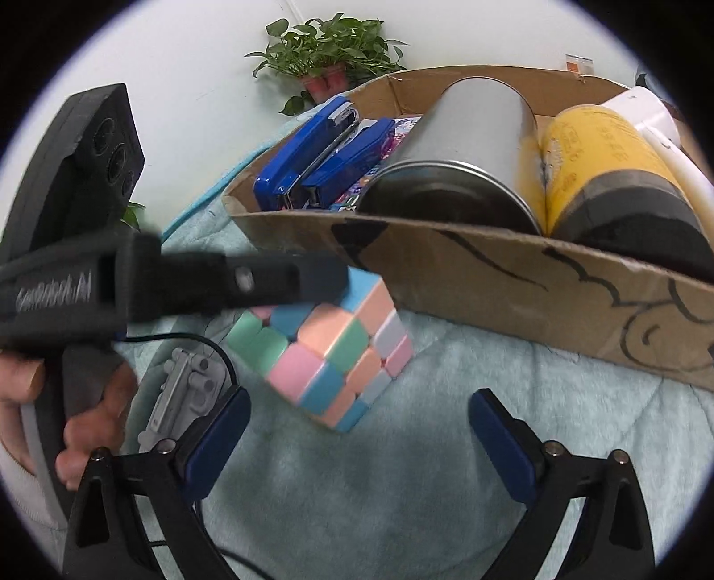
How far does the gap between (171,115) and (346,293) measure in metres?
0.768

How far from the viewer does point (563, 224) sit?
0.255 ft

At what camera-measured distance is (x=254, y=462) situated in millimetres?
136

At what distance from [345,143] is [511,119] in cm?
14.6

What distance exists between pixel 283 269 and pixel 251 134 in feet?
2.800

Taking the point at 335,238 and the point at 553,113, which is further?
the point at 553,113

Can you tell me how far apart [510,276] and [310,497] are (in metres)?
0.140

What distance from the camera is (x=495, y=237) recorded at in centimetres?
8.2

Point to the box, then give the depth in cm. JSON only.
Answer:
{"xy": [513, 286], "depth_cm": 9.6}

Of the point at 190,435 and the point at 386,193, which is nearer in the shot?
the point at 190,435

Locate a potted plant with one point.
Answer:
[330, 58]

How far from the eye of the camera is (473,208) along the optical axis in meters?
0.092

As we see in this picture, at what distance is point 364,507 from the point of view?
10.3 cm

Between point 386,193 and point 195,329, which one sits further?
point 195,329

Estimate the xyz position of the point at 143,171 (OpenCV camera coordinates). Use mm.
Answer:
(-532, -332, 448)

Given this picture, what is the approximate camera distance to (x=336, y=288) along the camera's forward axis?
3.99 inches

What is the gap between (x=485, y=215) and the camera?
0.091 meters

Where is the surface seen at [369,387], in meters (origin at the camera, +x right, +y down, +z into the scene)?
(0.005, 0.038, 0.124)

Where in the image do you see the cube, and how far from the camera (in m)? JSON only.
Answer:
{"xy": [326, 357], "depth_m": 0.095}

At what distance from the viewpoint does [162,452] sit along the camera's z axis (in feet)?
0.184
